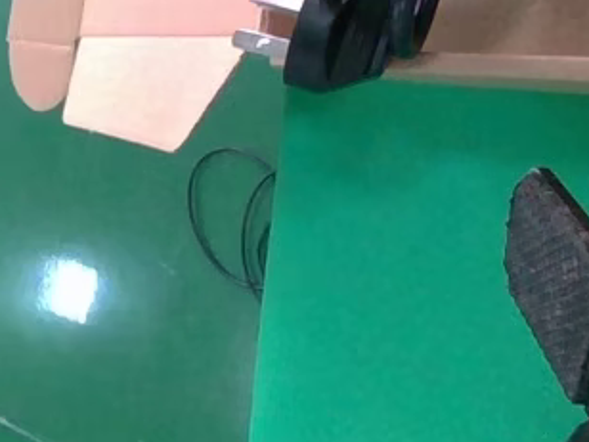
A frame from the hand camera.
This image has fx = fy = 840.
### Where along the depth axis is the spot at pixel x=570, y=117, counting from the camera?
279 millimeters

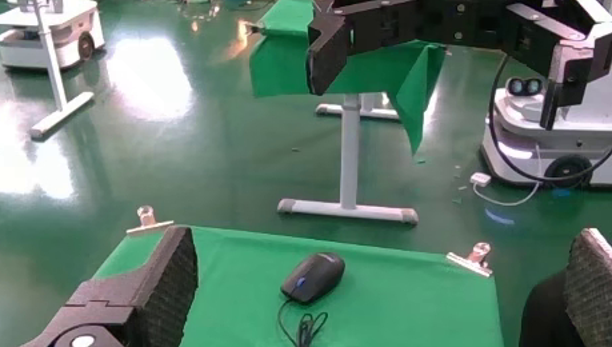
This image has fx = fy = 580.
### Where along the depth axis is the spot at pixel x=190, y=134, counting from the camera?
2479 millimeters

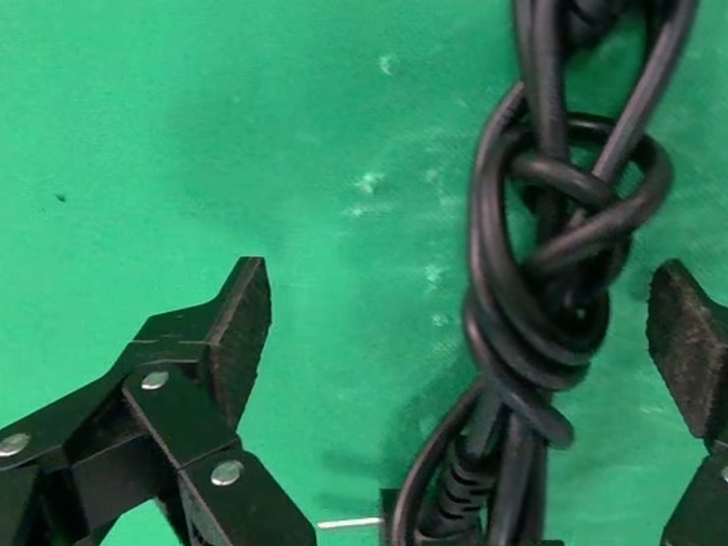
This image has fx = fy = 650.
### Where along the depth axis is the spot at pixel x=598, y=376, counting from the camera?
179 millimeters

